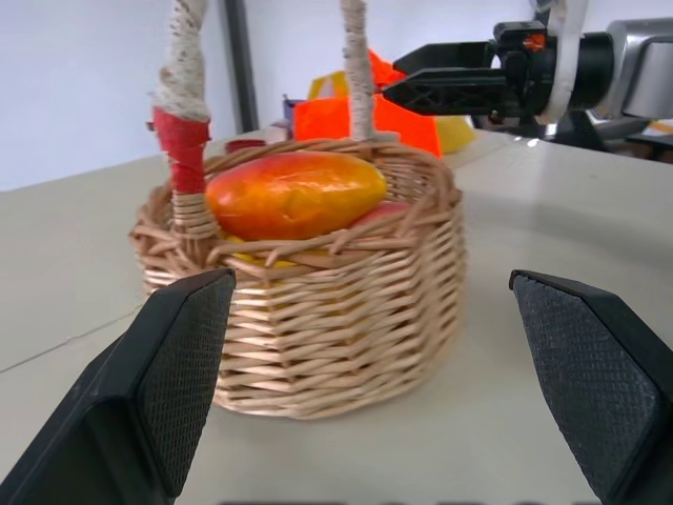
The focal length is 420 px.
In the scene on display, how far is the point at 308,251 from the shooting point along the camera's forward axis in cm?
17.7

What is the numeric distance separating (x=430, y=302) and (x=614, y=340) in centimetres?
14.7

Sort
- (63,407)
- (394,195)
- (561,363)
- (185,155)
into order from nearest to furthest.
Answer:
(63,407), (561,363), (185,155), (394,195)

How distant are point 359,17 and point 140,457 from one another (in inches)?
11.02

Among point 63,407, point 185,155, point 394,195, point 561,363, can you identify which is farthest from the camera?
point 394,195

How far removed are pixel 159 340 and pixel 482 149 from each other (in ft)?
2.186

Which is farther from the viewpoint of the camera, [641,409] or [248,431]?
[248,431]

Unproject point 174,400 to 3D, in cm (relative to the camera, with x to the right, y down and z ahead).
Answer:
(-2.7, 2.4, 6.8)

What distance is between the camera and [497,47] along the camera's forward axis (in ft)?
0.865

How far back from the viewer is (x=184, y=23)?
154mm

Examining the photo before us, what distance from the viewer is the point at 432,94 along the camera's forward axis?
253 mm

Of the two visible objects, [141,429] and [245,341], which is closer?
[141,429]

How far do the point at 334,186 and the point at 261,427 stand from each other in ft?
0.447

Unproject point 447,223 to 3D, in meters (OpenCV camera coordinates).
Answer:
(0.055, -0.015, 0.204)

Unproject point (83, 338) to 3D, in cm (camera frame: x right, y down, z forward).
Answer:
(-17.7, 5.9, 28.8)

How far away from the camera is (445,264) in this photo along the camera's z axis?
212mm

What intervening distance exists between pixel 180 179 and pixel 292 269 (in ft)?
0.192

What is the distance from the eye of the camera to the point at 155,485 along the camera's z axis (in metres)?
0.065

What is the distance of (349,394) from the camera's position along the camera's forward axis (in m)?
0.210

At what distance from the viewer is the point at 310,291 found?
18.2 cm

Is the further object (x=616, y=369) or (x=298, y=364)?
(x=298, y=364)

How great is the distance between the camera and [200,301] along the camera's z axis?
0.080 meters

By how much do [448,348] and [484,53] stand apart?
0.215 m
